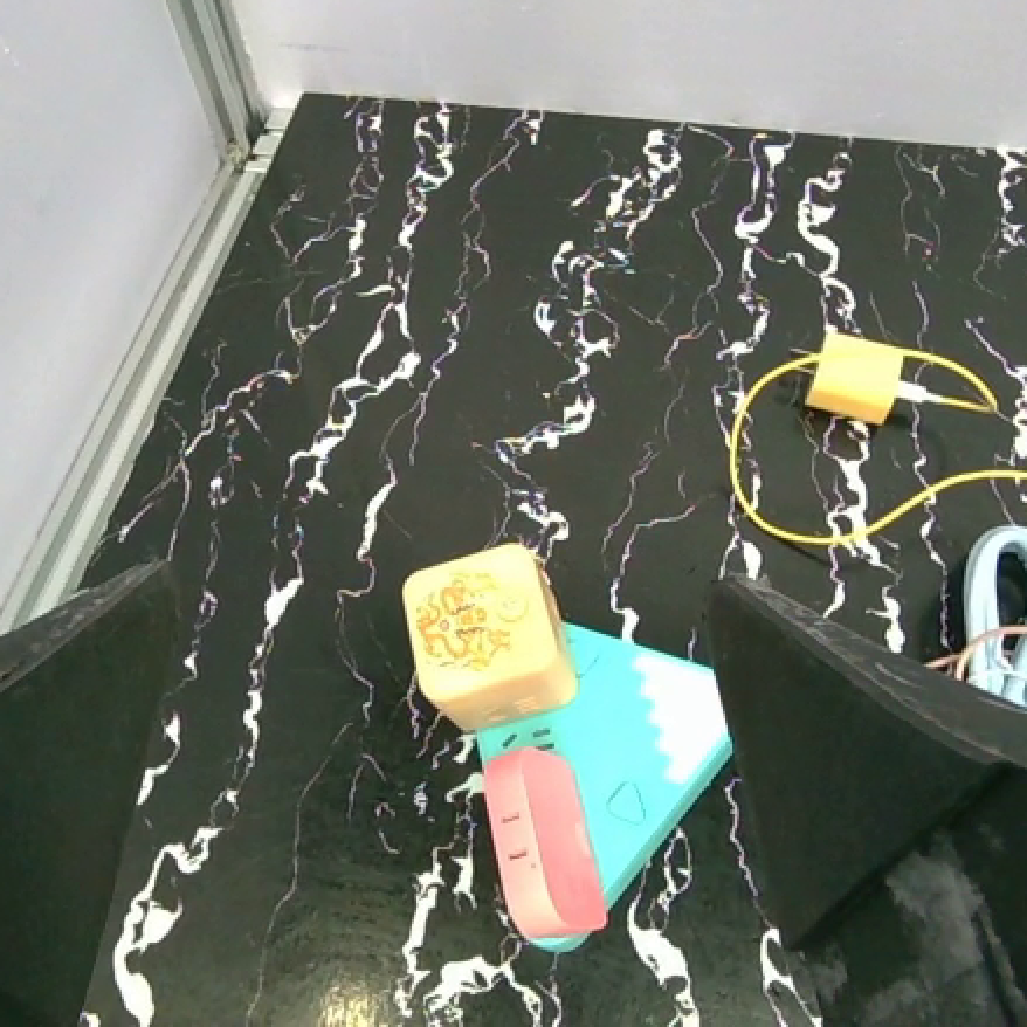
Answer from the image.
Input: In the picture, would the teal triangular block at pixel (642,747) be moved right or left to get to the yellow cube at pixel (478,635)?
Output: left
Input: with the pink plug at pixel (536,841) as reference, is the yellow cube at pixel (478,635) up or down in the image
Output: up
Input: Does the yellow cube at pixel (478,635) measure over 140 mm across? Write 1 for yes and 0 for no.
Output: 0
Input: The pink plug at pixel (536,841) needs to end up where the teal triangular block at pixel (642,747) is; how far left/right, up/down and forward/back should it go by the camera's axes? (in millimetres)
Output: right by 49 mm, then up by 15 mm, then forward by 61 mm
